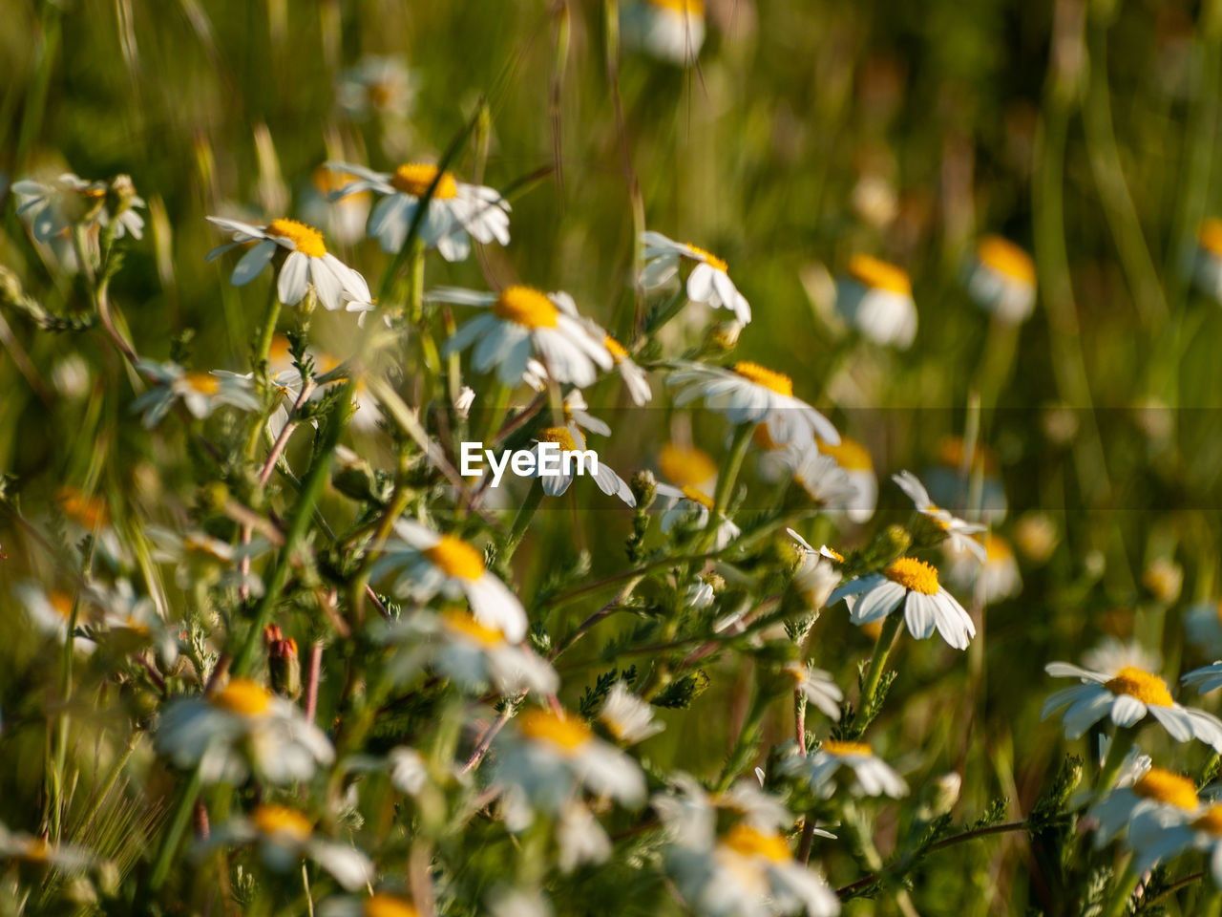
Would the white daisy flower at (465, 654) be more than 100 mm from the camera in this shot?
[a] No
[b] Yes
b
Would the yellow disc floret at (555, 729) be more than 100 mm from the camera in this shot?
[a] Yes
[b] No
a
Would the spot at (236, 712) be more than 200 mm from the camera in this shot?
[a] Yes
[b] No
a
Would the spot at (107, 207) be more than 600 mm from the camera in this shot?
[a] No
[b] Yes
a
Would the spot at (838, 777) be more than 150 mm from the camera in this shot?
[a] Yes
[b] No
a
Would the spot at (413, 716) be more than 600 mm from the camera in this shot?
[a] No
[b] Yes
a
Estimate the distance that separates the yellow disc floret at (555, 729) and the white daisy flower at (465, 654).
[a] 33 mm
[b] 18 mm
b
